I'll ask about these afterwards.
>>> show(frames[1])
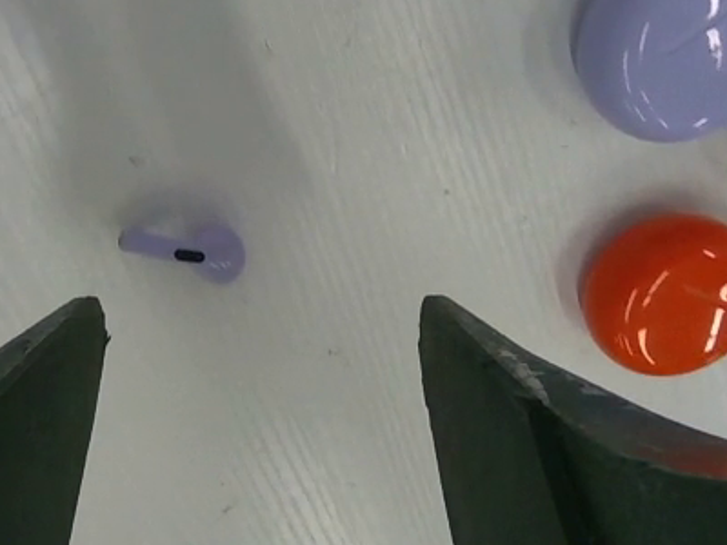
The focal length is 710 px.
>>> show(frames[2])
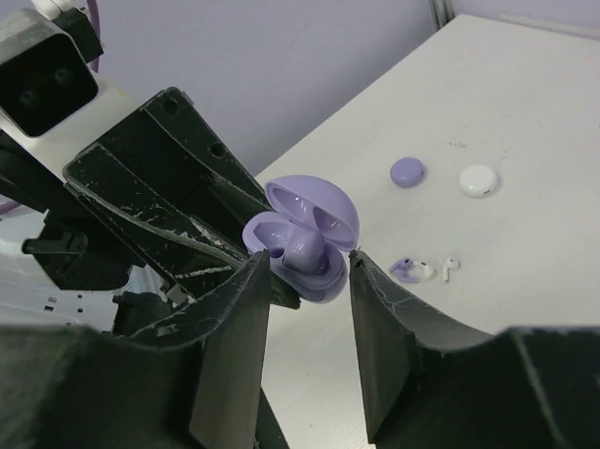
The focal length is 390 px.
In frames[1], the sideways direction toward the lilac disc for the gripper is right.
